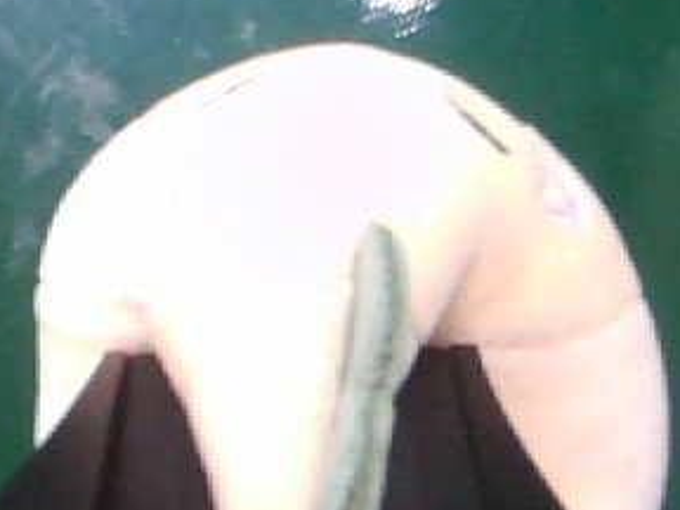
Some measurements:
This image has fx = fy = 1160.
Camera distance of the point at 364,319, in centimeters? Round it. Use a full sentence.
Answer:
The camera is separated from the point at 364,319 by 10 cm.
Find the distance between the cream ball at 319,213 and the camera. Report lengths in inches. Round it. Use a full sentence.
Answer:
The cream ball at 319,213 has a depth from the camera of 4 in.
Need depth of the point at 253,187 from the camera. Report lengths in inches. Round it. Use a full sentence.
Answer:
The point at 253,187 appears at a camera distance of 4 in.
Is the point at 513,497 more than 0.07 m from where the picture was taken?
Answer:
yes
